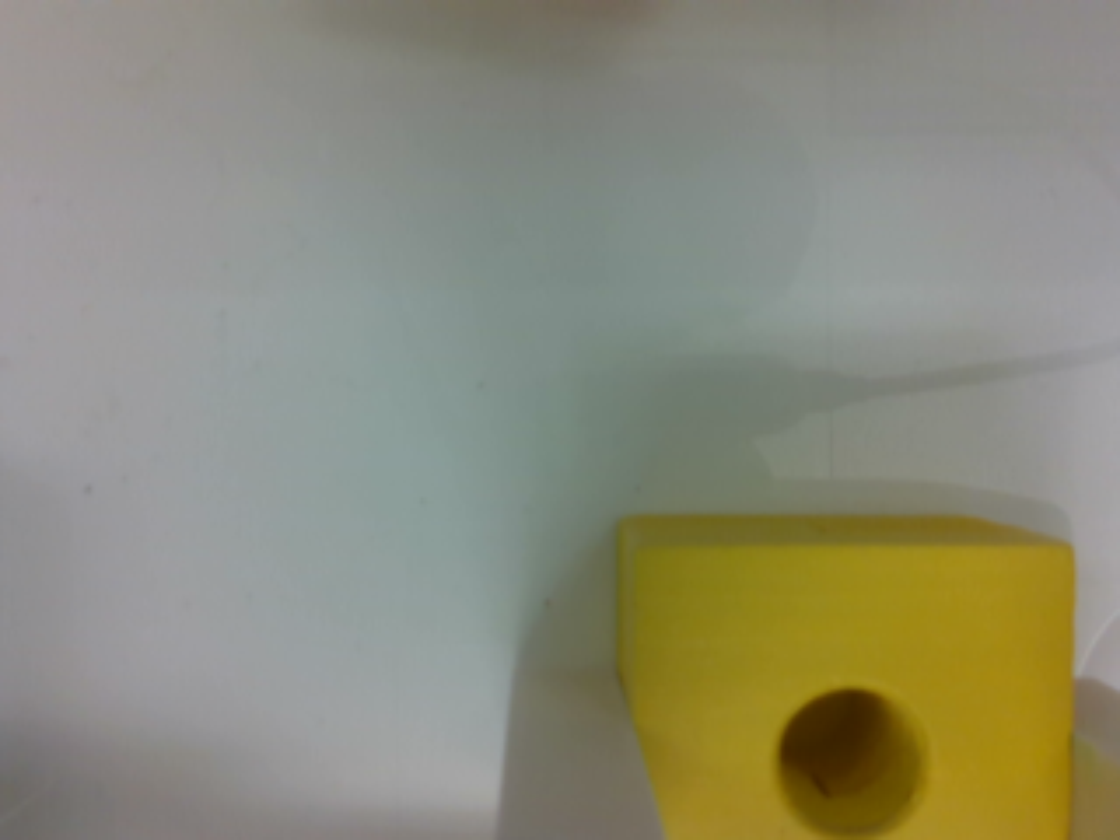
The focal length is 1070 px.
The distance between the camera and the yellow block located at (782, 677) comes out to 124 mm.
